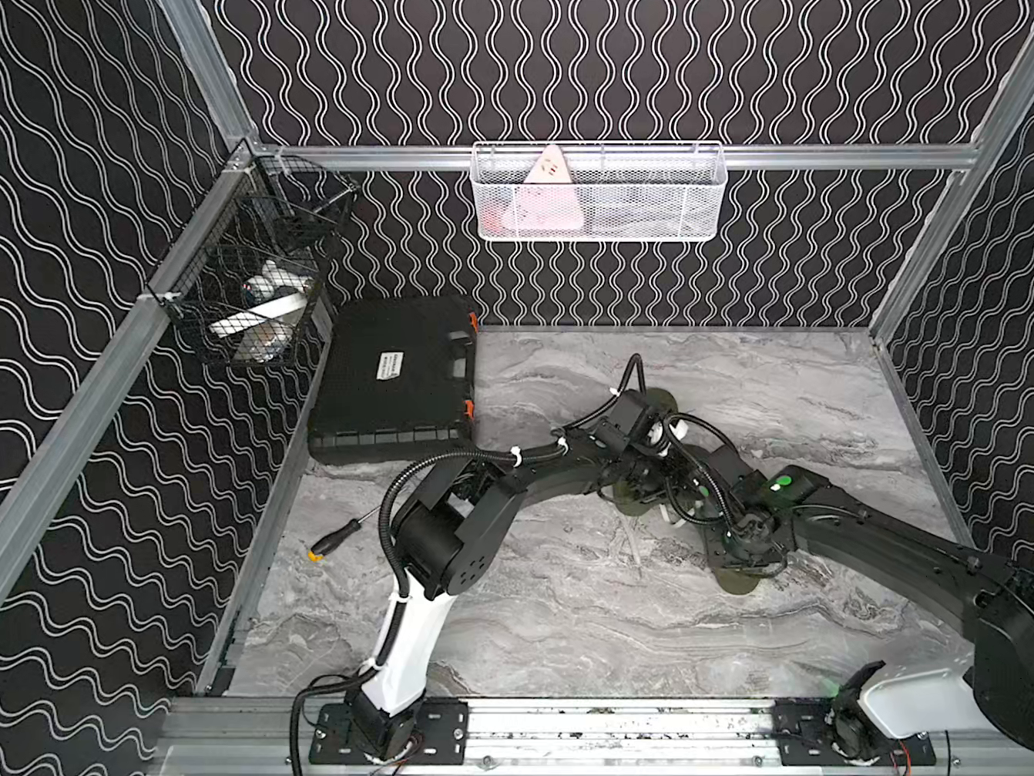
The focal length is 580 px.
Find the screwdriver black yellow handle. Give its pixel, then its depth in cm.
(317, 554), 90.5 cm
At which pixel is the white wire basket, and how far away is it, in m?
(511, 206), 0.894 m
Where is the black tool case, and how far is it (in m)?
(399, 378), 1.059 m
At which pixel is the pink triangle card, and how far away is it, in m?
(543, 202), 0.884 m
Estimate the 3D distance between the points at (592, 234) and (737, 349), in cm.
44.4
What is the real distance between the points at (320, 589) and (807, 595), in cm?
75.0
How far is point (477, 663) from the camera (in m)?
0.82
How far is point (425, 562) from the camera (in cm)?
54.8
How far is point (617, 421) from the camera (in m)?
0.79
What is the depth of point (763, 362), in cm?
118.2
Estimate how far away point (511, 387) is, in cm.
113.6
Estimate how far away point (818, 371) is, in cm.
116.9
